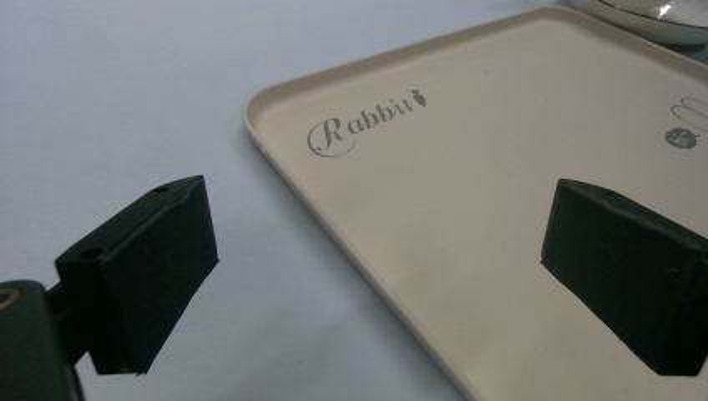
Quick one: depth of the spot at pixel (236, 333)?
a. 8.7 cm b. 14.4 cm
b.

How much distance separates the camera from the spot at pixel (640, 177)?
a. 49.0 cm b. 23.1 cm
b.

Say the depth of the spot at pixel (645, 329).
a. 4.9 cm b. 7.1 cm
b.

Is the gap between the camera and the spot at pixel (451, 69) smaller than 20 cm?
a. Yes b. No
b.

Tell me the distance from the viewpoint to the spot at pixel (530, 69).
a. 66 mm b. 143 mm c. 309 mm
c.

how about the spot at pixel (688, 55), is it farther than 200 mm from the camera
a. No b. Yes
b.

